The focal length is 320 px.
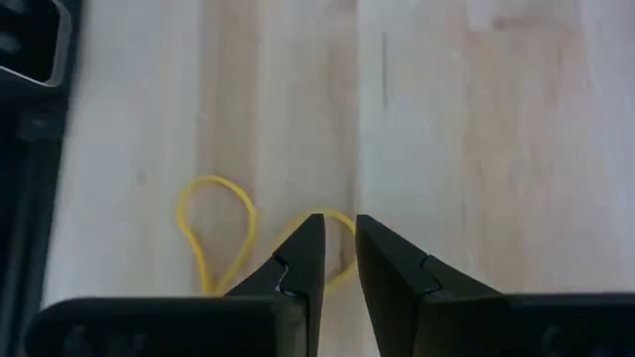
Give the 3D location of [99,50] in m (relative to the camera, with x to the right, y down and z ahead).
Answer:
(-0.109, -0.064, 0.161)

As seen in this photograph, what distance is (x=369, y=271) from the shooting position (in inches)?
3.58

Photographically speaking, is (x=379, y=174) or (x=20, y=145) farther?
(x=20, y=145)

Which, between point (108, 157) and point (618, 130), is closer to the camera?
point (618, 130)

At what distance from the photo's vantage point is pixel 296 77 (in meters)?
0.14

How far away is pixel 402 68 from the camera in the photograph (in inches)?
5.37

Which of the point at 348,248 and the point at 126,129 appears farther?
the point at 126,129

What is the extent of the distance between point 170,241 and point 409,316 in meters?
0.11

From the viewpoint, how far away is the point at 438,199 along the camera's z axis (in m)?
0.12

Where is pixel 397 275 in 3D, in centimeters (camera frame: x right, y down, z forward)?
(1.8, 2.2, 7.1)

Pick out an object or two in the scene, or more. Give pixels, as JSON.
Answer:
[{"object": "yellow rubber band", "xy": [214, 178]}]

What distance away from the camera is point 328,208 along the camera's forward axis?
0.13m

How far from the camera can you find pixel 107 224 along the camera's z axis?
144 millimetres

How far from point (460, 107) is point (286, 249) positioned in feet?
0.31

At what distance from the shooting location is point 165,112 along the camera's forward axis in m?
0.15

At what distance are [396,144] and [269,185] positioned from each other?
0.06 metres

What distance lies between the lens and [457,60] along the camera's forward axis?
13.3 centimetres

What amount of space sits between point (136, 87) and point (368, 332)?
150mm
